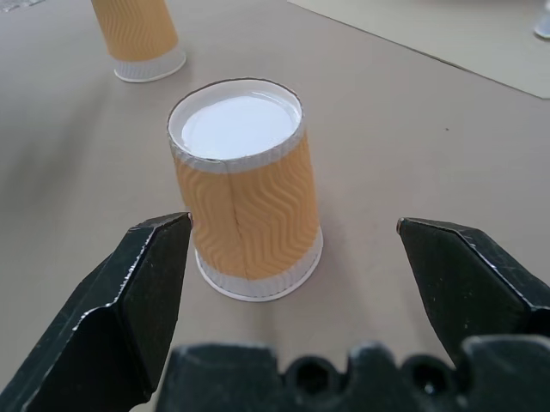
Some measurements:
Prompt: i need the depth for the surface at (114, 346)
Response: Roughly 6.1 centimeters.

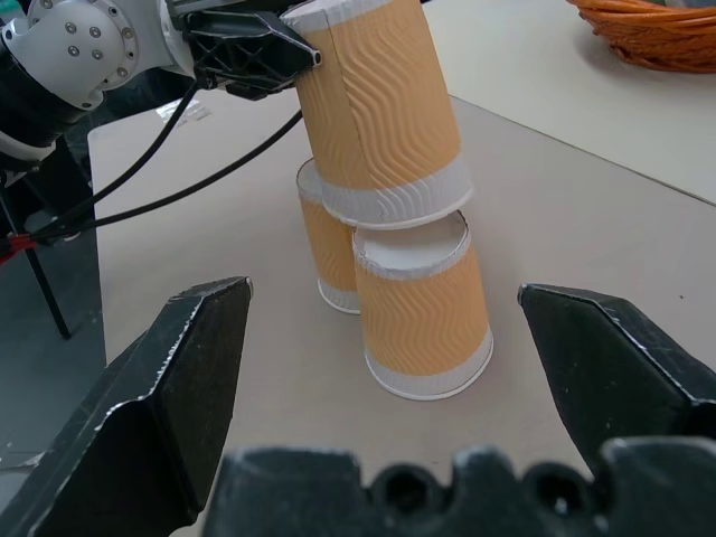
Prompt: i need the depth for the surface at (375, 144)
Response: Roughly 16.8 centimeters.

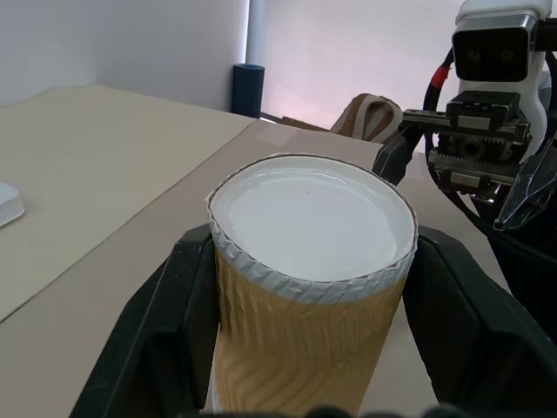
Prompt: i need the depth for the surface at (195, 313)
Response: Roughly 6.2 centimeters.

